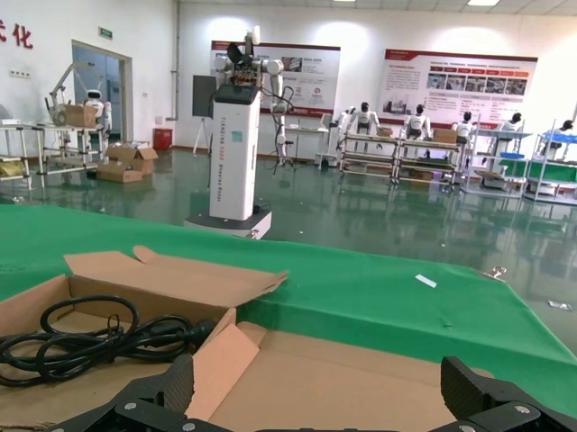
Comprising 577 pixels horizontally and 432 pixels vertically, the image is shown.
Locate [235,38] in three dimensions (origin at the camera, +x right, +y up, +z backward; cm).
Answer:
(-99.9, 329.7, -641.9)

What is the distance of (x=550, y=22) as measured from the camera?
219.11 inches

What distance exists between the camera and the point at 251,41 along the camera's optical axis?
2561 mm

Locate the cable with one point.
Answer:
[86,340]

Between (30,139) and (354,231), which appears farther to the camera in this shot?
(30,139)

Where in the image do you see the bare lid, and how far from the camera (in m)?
(380,378), 0.398 m

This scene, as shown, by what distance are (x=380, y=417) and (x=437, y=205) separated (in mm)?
4802

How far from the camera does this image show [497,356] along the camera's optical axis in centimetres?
44.9

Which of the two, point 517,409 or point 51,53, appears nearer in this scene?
point 517,409

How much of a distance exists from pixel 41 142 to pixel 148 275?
499.7 centimetres

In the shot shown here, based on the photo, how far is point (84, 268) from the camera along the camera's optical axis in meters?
0.521

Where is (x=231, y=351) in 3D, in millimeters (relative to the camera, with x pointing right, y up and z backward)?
(-64, -144, -380)

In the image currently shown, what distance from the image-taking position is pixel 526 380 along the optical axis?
0.420 metres

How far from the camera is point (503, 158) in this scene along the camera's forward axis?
543.3cm

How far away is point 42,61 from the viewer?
471.9 centimetres

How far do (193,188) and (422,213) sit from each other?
2.908 m

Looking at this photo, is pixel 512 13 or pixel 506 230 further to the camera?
pixel 512 13

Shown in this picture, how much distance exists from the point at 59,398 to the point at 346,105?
657.5 cm

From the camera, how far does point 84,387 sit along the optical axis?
1.163 feet
